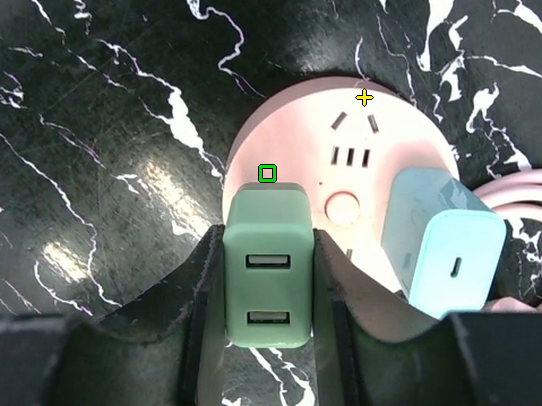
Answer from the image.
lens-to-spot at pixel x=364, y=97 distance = 17 centimetres.
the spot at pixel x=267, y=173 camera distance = 18 centimetres.
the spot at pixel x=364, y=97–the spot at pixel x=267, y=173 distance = 5 centimetres.
